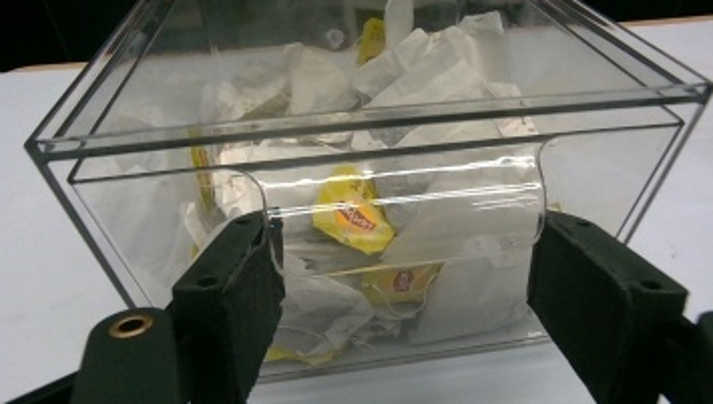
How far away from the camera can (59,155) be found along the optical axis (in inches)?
3.64

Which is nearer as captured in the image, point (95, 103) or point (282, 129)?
point (282, 129)

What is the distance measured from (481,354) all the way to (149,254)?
0.132 meters

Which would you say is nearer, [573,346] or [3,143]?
[573,346]

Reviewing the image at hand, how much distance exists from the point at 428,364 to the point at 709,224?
0.571ft

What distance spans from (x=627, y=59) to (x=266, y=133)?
10.9cm

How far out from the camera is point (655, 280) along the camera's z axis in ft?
0.225

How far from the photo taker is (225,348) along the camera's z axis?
69mm

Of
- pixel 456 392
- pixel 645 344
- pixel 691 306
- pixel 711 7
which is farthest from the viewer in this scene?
pixel 711 7

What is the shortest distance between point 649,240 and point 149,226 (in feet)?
0.750

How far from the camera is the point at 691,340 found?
6.3 cm

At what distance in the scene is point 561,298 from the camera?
85 millimetres

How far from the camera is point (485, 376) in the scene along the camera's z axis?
0.547 ft

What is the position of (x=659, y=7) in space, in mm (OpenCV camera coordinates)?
(956, -614, 1362)

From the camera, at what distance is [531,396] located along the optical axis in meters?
0.160

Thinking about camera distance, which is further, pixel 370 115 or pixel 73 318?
pixel 73 318

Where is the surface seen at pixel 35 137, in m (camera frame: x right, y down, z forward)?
(-0.067, -0.013, 0.092)

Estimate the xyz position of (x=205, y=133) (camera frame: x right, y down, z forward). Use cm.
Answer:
(-2.7, -1.2, 7.9)

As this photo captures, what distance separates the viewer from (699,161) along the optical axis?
0.867ft

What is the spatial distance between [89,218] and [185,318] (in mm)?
53

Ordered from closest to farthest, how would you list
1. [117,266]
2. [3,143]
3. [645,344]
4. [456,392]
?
[645,344]
[117,266]
[456,392]
[3,143]

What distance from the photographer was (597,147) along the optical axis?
0.322 ft
